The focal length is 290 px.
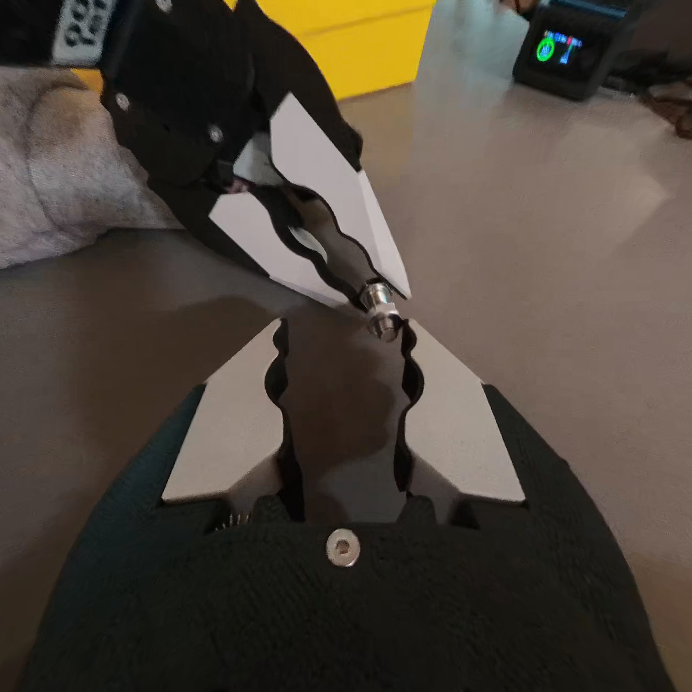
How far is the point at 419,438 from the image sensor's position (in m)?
0.075

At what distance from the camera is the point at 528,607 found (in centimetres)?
4.3

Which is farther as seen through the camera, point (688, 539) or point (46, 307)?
point (46, 307)

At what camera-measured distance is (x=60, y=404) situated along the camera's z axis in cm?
16.0

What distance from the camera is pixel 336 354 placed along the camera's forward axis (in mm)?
170

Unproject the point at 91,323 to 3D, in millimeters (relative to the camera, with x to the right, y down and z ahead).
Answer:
(-159, -14, 181)

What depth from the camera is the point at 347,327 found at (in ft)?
0.581

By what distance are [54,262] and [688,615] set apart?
15.36 inches

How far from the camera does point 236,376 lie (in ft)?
0.316

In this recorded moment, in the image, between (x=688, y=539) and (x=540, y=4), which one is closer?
(x=688, y=539)

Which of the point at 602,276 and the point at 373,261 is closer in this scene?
the point at 373,261

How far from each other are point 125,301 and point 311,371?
0.431 ft

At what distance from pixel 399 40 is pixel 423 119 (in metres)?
0.061

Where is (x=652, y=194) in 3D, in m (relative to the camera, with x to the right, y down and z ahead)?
(0.230, -0.113, 0.217)

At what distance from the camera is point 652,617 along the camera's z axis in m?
0.119

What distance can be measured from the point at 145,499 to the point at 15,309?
21.7 centimetres

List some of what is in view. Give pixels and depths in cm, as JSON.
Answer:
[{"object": "lit screen", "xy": [561, 52], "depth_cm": 24.5}, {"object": "grey cloth", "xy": [56, 168], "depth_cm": 16.4}, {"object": "nut", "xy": [385, 323], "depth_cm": 13.5}, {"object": "bolt", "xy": [376, 296], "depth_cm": 14.8}, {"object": "yellow box", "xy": [355, 41], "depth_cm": 23.4}, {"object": "grey table", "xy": [524, 243], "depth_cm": 20.1}]

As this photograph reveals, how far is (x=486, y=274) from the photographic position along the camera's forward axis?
191mm
